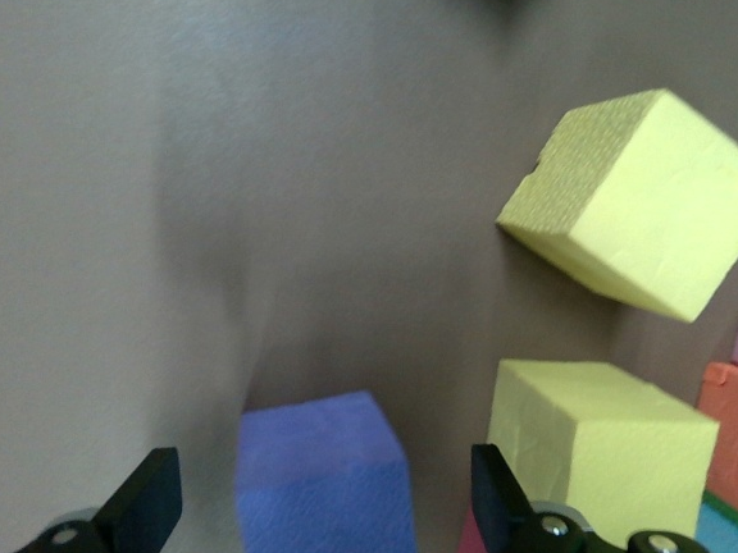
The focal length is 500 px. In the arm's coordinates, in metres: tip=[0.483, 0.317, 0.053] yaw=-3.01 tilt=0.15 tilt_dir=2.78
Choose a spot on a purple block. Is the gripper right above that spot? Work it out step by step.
Purple block: at (323, 480)
Where the gripper would land: (316, 385)
Offset right in the image ≈ -0.002 m
Offset up in the image ≈ -0.008 m
Image right, in the arm's axes = (cos(yaw), sin(yaw)) = (cos(-3.01), sin(-3.01)) = (-0.991, -0.131)
Image up, in the arm's axes = (-sin(yaw), cos(yaw)) = (0.131, -0.991)
Move = offset right × image right + offset up × image up = -0.002 × (-0.991, -0.131) + (-0.008) × (0.131, -0.991) = (0.001, 0.008) m
Goal = tip + move = (0.483, 0.317) + (0.001, 0.008) = (0.484, 0.325) m
Distance to move = √(0.001² + 0.008²) = 0.008 m
Lined up (within 0.02 m)? 0.008 < 0.02, so yes
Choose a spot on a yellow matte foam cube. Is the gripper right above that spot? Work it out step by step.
Yellow matte foam cube: at (642, 200)
Where the gripper would land: (316, 385)
Offset right in the image ≈ 0.112 m
Offset up in the image ≈ 0.081 m
Image right, in the arm's axes = (cos(yaw), sin(yaw)) = (cos(-3.01), sin(-3.01)) = (-0.991, -0.131)
Image up, in the arm's axes = (-sin(yaw), cos(yaw)) = (0.131, -0.991)
Move = offset right × image right + offset up × image up = 0.112 × (-0.991, -0.131) + 0.081 × (0.131, -0.991) = (-0.100, -0.095) m
Goal = tip + move = (0.483, 0.317) + (-0.100, -0.095) = (0.383, 0.222) m
Distance to move = √((-0.100)² + (-0.095)²) = 0.138 m
Lined up (within 0.02 m)? 0.138 ≥ 0.02, so no
